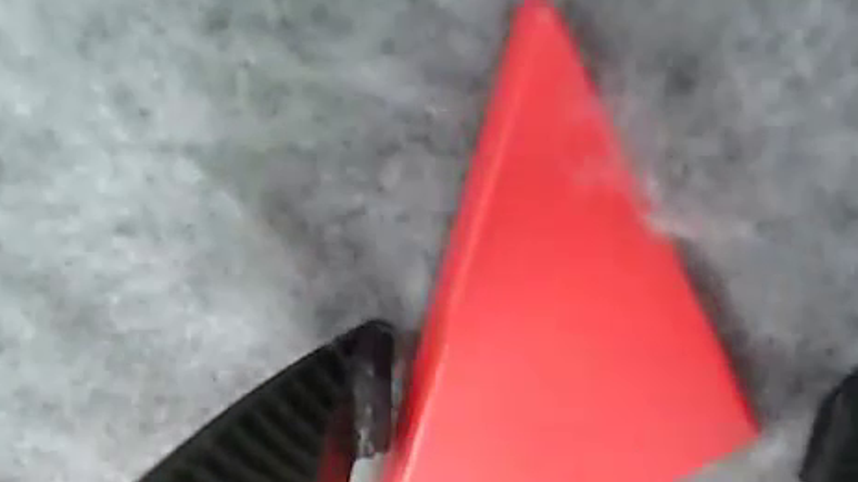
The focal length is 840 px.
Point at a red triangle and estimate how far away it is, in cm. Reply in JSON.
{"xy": [573, 390], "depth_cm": 10.8}
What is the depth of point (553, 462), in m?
0.111
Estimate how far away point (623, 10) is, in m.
0.091
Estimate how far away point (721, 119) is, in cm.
9.7
